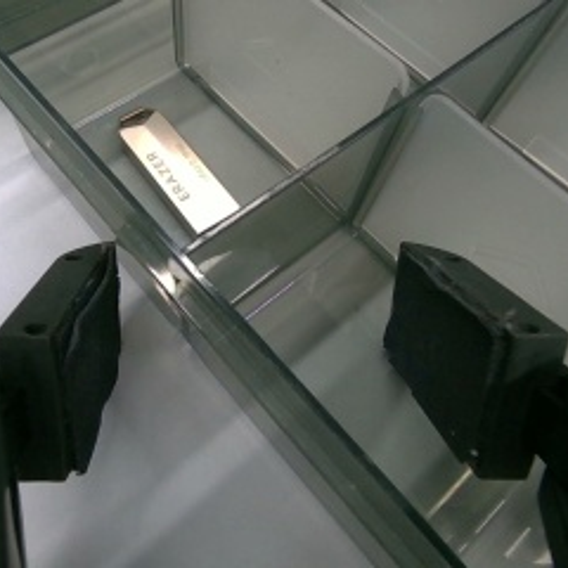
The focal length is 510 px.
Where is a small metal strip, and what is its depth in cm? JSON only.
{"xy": [181, 171], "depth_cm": 11.8}
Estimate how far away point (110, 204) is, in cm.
7.5
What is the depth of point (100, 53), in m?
0.139
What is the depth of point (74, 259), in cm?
8.4
